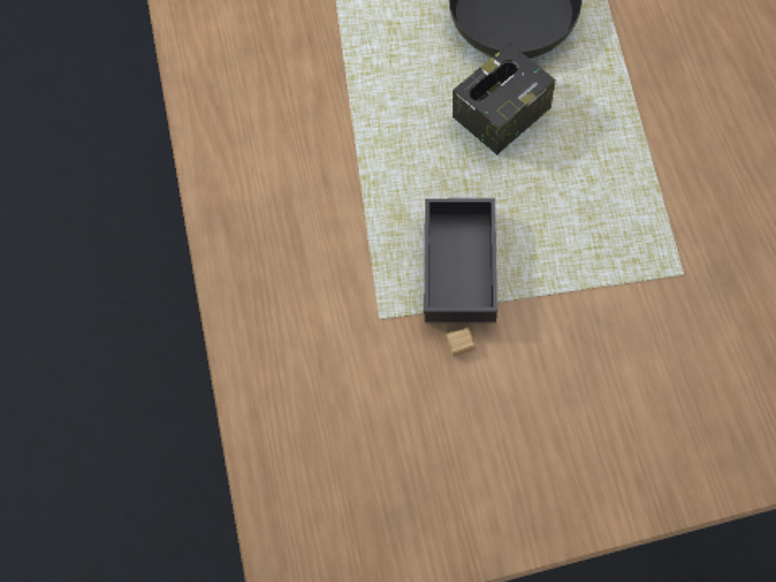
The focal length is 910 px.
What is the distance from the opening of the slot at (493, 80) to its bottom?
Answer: 0.028 m
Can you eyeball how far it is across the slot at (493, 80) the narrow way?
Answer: 0.017 m
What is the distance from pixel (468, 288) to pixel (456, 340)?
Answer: 0.054 m
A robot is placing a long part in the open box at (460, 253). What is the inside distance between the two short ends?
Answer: 0.105 m
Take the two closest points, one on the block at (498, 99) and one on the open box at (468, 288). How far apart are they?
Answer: 0.063 m
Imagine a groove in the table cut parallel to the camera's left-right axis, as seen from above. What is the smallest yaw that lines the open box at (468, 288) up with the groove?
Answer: 89 deg
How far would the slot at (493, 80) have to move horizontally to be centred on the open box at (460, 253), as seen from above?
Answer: 0.177 m
